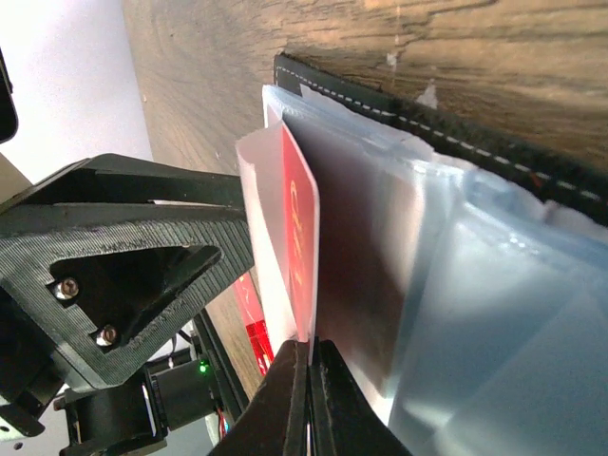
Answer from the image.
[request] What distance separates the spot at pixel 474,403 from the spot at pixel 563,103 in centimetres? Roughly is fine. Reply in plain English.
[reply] Straight line: 5 centimeters.
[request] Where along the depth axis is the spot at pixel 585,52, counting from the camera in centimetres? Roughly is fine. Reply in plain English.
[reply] Maybe 4 centimeters.
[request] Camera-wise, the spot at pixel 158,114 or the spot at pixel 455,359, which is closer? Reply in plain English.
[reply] The spot at pixel 455,359 sits closer.
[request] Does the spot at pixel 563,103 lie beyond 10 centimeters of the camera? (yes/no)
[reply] No
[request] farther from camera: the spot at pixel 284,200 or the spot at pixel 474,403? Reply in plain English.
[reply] That would be the spot at pixel 284,200.
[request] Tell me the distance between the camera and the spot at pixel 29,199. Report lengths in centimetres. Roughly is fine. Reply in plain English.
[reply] 12 centimeters.
